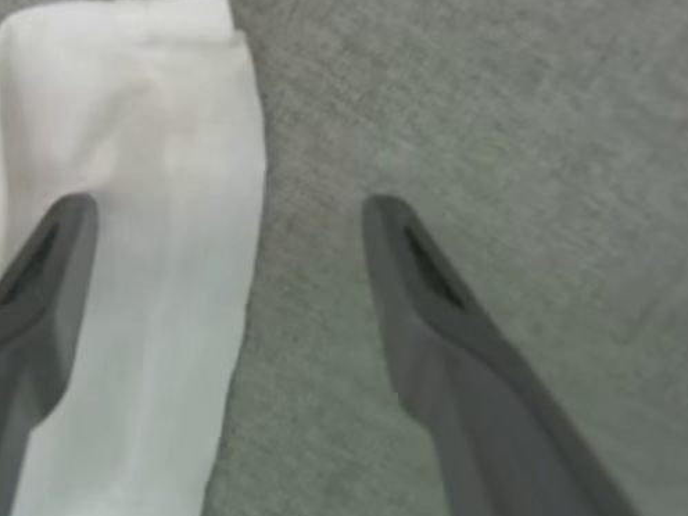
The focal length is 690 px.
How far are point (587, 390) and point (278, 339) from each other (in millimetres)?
59

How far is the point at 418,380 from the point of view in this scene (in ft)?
0.292

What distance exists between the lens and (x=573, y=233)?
0.128 meters

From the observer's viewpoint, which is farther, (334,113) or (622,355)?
(622,355)

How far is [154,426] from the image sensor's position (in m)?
0.121

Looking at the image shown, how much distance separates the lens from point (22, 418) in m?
0.074

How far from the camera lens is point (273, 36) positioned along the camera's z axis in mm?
106

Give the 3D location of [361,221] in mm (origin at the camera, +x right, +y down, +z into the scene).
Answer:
(3, -7, 118)

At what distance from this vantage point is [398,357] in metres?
0.093

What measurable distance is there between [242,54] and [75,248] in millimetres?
40

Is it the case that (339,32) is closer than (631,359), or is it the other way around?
(339,32)

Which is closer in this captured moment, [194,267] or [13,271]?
[13,271]

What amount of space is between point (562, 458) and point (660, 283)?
7.2 cm

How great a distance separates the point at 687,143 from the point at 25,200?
11.4cm

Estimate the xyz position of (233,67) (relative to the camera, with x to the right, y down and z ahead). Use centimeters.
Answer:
(-1.7, -3.0, 10.3)

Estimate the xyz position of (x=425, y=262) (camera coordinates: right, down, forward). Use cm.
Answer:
(1.1, 0.0, 9.6)

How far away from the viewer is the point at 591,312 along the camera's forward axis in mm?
133

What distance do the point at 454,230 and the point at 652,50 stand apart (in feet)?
0.148

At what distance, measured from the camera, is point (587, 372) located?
5.39 inches

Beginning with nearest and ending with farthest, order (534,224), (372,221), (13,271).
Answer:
(13,271) → (372,221) → (534,224)

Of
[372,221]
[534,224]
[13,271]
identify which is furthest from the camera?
[534,224]

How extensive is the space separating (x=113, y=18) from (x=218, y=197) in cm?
3.3

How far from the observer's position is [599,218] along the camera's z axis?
12.8 centimetres
